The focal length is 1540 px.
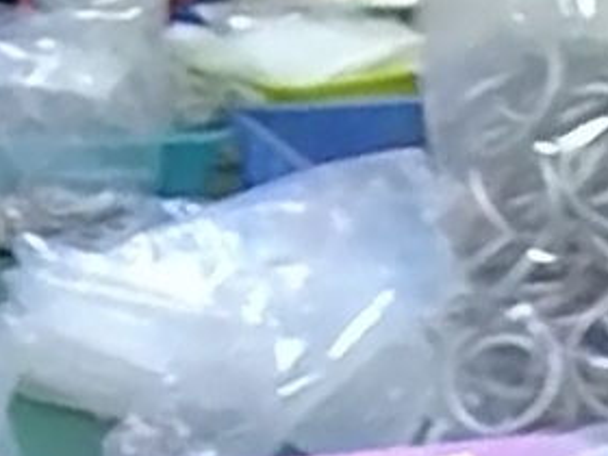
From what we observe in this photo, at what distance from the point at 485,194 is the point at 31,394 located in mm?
285

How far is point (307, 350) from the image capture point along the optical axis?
73.7 centimetres

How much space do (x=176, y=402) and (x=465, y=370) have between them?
16.0 centimetres

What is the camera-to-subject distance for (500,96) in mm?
769

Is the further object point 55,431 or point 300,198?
point 300,198

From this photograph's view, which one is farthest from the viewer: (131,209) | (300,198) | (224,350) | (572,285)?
(131,209)

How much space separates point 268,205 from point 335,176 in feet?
0.189

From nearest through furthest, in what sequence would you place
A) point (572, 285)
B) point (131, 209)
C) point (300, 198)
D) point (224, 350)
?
point (572, 285)
point (224, 350)
point (300, 198)
point (131, 209)

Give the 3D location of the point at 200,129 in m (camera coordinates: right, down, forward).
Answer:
(-0.086, -0.082, 1.272)

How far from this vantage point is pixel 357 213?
38.67 inches

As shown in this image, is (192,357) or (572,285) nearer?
(572,285)

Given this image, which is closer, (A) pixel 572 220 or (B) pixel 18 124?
(A) pixel 572 220

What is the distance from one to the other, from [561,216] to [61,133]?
61.4 cm

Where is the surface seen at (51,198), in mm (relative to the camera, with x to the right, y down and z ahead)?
(-197, -23, 1190)

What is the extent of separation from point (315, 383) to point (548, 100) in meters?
0.172

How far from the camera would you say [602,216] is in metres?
0.709

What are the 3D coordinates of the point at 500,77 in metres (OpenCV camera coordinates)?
(0.097, -0.074, 0.760)

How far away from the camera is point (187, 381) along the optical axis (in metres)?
0.817

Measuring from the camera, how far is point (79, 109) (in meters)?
1.248

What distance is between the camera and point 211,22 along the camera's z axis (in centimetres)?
157.0

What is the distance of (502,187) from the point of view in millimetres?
744

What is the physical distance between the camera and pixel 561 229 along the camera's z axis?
0.721 m

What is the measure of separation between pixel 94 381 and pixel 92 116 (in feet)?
1.432
